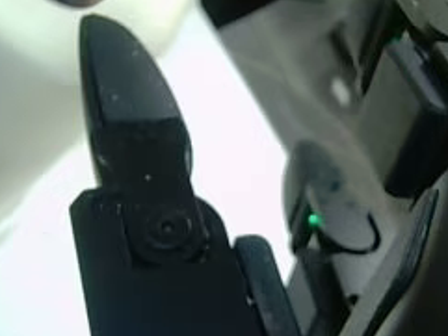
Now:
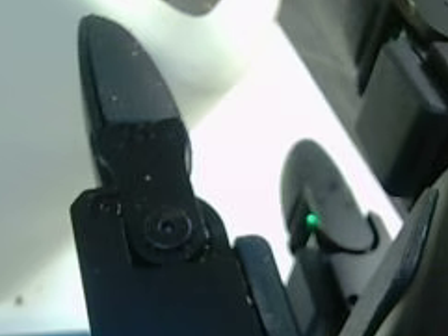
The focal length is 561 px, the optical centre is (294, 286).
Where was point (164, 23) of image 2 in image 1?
[32, 15]
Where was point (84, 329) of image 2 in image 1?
out of view
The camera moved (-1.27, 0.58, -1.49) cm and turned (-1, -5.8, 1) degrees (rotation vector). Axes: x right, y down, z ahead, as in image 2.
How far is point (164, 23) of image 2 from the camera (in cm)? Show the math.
Match in image 1: (32, 15)
Lens distortion: small
Without the rotation = (32, 15) rotated by (1, 5.8, -1) degrees = (92, 18)
Shift in x = 92 - 164 = -72 px
Pixels from centre = 92 - 294 = -202 px
Depth = (focal length * move right - pixels from centre * move ahead) / shift = (561 * (-1.27) - (-202) * (-1.49)) / (-72) = (-712.47 - 300.98) / (-72) = -1013.45 / (-72) = 14.1 cm
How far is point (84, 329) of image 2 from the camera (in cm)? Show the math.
Match in image 1: out of view, so can't triangulate
Depth by eye ≈ 26.5 cm
